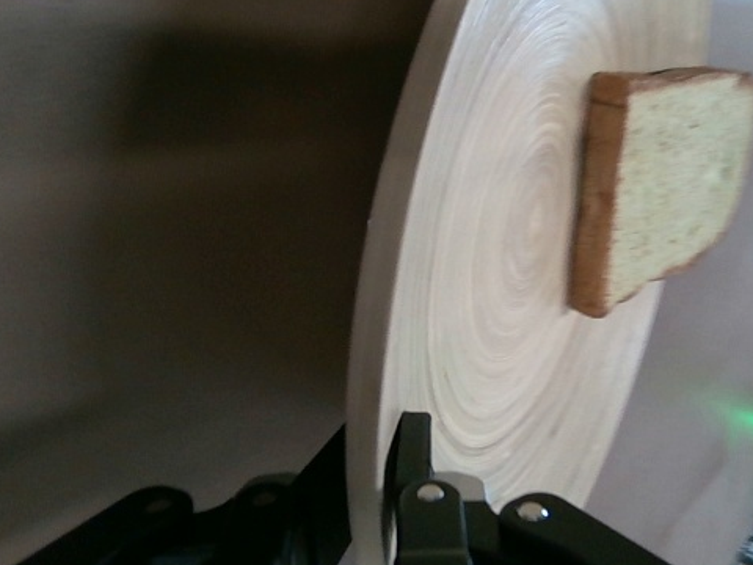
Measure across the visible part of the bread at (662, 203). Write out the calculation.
True size ~ 9.6 cm
Edge pixels: (655, 278), (676, 69)
Size in the image = sqrt((676 - 655)**2 + (278 - 69)**2) = 210 px
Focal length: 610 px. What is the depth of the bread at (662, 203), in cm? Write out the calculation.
Depth = focal length * true size / size in the image = 610 * 9.6 / 210 = 27.9 cm
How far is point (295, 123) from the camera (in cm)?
18.6
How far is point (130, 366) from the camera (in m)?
0.166
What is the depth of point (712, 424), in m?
0.660
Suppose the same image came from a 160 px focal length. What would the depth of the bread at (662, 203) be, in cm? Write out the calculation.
Depth = focal length * true size / size in the image = 160 * 9.6 / 210 = 7.3 cm
